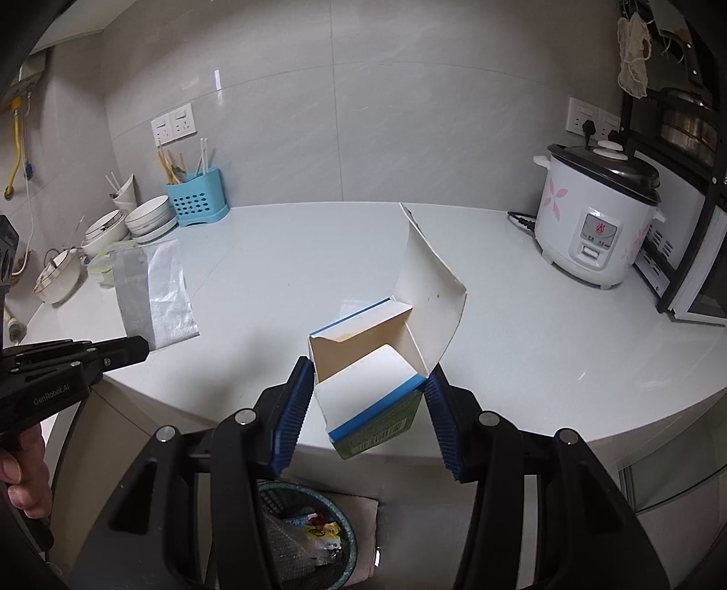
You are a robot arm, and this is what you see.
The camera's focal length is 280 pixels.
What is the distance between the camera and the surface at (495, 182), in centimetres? Approx. 56.5 cm.
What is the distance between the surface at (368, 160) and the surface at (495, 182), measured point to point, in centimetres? Approx. 29.8 cm.
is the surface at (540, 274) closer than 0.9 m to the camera Yes.
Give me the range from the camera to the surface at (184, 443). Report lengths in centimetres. Approx. 6.3 cm.
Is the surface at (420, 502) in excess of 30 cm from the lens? Yes.
